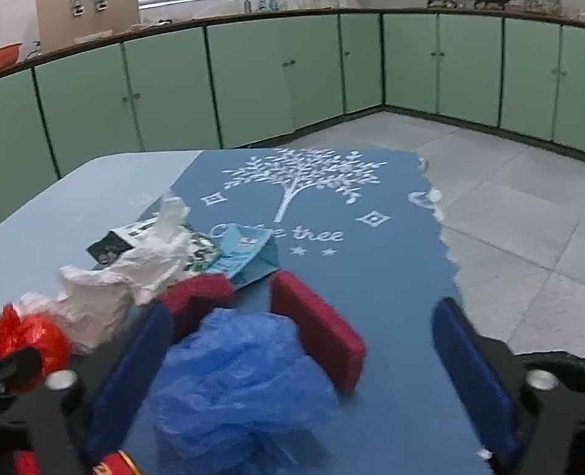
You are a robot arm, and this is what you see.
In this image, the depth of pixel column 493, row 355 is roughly 82 millimetres.
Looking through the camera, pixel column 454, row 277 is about 279 millimetres away.
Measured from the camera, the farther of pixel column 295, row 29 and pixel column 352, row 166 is pixel column 295, row 29.
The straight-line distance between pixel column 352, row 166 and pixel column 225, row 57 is 1570 millimetres.
